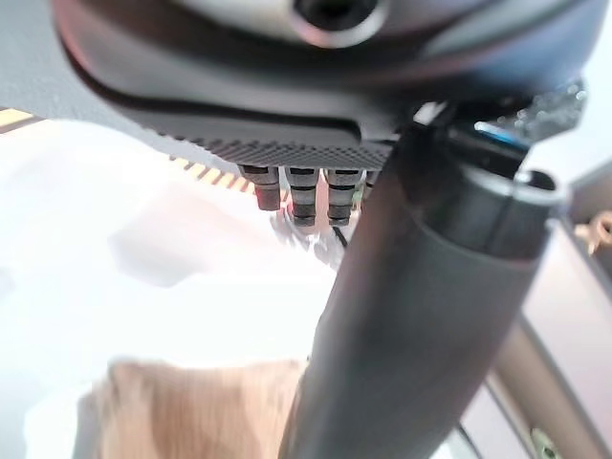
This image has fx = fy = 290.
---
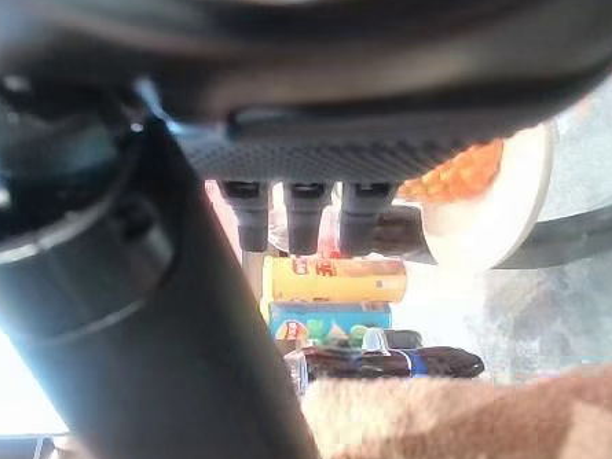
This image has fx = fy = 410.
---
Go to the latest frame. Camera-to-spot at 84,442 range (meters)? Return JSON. {"result_m": 0.062}
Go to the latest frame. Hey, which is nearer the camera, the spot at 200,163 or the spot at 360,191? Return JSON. {"result": "spot at 200,163"}
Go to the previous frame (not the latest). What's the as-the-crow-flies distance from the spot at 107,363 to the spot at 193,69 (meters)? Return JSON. {"result_m": 0.167}
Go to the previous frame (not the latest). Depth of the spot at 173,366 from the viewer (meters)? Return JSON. {"result_m": 0.166}
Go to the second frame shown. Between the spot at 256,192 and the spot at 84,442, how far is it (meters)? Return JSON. {"result_m": 0.083}
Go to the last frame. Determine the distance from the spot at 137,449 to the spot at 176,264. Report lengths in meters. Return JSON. {"result_m": 0.033}
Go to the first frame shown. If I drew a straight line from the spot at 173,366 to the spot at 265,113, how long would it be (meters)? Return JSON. {"result_m": 0.161}
